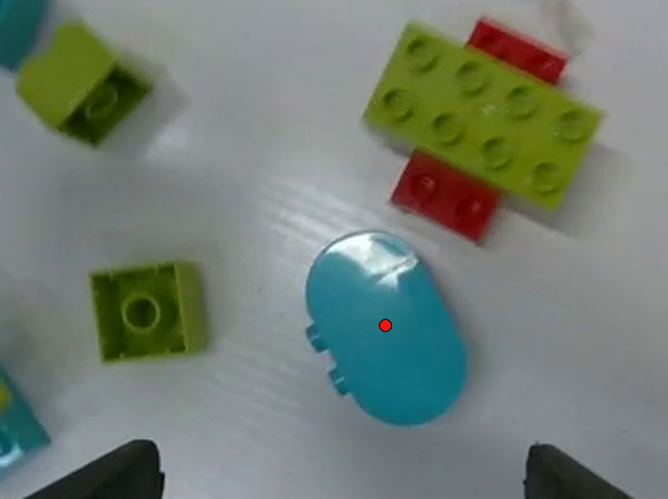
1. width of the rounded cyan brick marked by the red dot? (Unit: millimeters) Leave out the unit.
40
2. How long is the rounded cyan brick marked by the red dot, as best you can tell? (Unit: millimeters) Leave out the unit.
63
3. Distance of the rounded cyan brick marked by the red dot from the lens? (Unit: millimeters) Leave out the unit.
232
